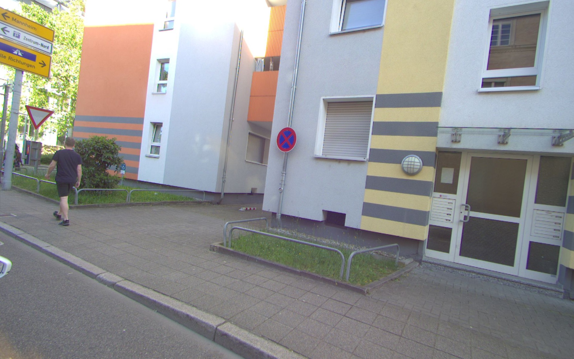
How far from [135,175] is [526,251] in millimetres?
14381

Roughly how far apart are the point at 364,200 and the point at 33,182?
1151 centimetres

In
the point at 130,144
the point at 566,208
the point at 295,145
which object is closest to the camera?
the point at 566,208

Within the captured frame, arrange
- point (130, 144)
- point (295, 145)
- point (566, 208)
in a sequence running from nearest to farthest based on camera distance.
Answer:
point (566, 208), point (295, 145), point (130, 144)

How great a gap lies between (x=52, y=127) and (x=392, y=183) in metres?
37.3

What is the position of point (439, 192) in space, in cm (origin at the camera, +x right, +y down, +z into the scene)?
(308, 10, 603)

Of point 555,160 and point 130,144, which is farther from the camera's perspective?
point 130,144

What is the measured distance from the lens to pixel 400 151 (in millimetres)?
5943

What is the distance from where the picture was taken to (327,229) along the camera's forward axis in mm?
6879

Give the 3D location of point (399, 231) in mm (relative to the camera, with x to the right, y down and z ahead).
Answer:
(2227, 850, 5924)

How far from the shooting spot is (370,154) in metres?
6.27

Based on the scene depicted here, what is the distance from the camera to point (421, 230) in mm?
5735

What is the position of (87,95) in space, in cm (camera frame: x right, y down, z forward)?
(-1061, -466, 1558)

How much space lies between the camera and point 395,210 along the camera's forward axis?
5977 millimetres

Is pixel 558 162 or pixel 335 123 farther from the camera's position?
pixel 335 123

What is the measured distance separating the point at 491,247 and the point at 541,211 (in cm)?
100

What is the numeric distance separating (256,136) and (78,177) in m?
9.15

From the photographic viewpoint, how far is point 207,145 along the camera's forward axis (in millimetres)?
12089

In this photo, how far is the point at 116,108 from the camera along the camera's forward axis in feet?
47.9

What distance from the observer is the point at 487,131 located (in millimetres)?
5288

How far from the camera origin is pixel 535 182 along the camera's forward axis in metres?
5.25

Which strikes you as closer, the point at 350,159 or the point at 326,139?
the point at 350,159

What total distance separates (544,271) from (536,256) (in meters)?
0.26
